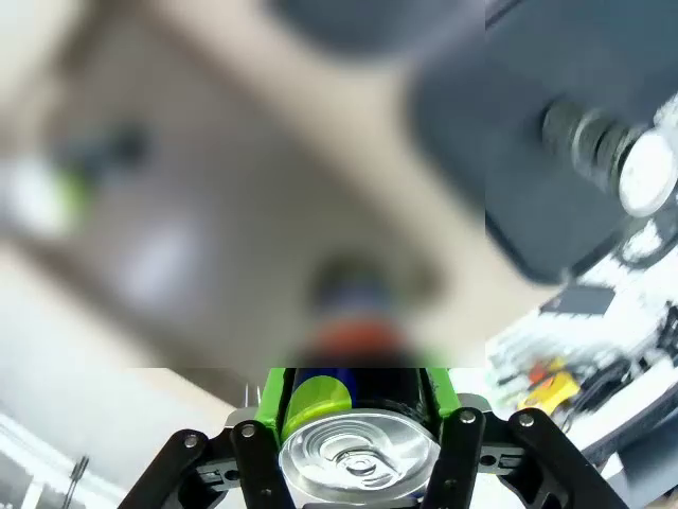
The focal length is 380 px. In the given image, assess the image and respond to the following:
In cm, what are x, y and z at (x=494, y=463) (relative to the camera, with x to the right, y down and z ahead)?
(4.5, 5.8, 9.3)

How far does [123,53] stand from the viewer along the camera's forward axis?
233 millimetres

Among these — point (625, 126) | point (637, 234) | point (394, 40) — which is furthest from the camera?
point (637, 234)

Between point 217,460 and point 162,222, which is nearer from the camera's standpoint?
point 217,460

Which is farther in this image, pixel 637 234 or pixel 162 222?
pixel 637 234

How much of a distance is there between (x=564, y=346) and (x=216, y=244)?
2.056 ft

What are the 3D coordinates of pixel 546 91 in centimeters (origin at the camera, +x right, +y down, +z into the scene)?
(16.4, -13.3, 25.3)

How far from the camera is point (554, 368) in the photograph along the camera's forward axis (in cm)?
60.8

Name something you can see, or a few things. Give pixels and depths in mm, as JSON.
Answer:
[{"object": "slim black Pepsi can", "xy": [360, 455], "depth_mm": 104}]

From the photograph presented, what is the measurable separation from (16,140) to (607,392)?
3.428 feet

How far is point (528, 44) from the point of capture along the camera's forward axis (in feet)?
0.767

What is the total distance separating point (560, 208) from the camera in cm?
30.7

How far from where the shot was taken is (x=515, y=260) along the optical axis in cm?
32.7

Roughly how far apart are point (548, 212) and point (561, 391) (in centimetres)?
44.2

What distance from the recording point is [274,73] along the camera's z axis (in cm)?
25.2

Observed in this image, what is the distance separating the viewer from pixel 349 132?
0.905ft

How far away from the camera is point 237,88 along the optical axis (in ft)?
0.837

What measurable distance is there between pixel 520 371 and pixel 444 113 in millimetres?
526
